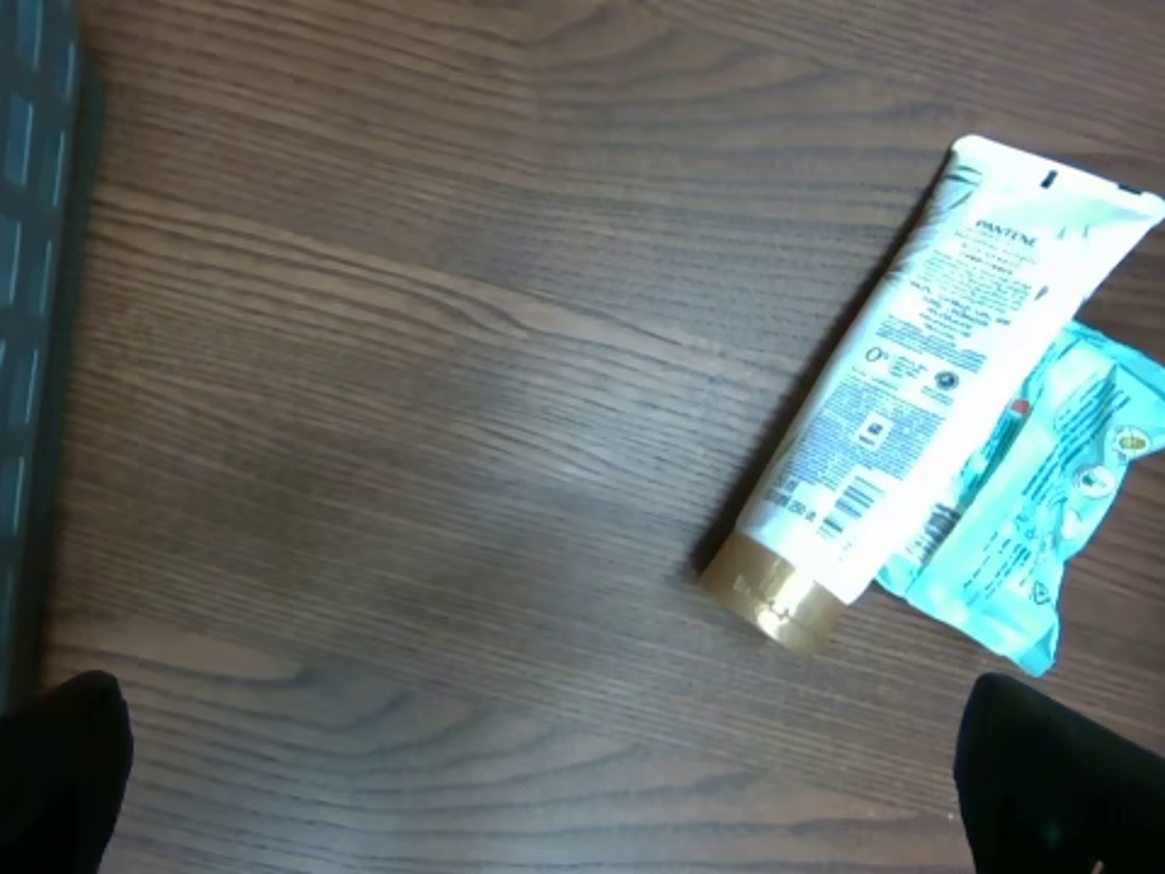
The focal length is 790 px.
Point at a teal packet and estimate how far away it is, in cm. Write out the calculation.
Location: (1061, 498)
Opposite edges: (959, 629), (1147, 360)
Span in pixels = √((1147 - 959)² + (629 - 360)²) = 328 px
Actual span ≈ 11.8 cm
Depth = focal length × actual span / span in pixels = 790 × 11.8 / 328 = 28.4 cm
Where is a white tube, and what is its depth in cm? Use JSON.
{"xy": [928, 365], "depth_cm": 28.5}
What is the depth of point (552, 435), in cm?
31.2
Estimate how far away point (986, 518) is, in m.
0.29
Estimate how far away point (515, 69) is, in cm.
31.3
